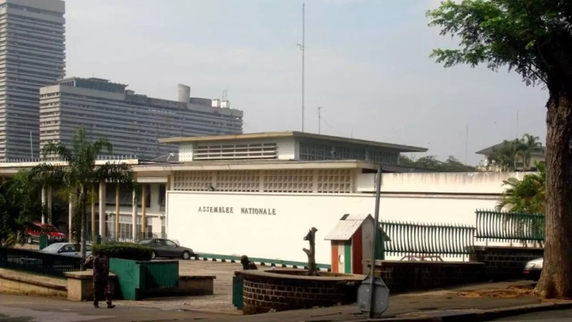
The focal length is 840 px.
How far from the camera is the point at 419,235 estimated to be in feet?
72.0

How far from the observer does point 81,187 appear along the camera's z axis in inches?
1474

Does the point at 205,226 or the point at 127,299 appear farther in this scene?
the point at 205,226

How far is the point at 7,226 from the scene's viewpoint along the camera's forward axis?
119 feet

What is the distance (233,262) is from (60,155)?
1263 centimetres

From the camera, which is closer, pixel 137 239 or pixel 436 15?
pixel 436 15

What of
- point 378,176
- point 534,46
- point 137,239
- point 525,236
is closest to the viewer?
point 378,176

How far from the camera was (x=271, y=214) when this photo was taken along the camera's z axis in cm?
4384

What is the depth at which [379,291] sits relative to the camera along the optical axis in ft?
49.1

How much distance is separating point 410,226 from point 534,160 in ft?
43.5

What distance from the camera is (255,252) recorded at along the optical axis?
4466 centimetres

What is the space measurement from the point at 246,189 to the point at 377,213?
32213 millimetres

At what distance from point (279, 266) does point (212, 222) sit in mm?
6718

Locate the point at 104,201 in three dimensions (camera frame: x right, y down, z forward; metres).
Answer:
(-11.79, 2.60, 54.66)

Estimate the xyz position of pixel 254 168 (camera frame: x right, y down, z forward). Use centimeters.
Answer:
(-168, 42, 4494)

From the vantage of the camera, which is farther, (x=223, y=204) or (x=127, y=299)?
(x=223, y=204)

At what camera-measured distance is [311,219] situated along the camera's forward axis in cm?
4162

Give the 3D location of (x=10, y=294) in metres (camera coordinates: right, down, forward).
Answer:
(-8.67, 4.22, 26.53)

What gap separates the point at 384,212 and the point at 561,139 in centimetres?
2047

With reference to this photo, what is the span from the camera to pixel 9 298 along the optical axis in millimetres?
24938

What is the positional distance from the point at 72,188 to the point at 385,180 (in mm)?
14375

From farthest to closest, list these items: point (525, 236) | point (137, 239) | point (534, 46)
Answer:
point (137, 239) > point (525, 236) > point (534, 46)

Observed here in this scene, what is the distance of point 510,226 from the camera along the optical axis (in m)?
23.2
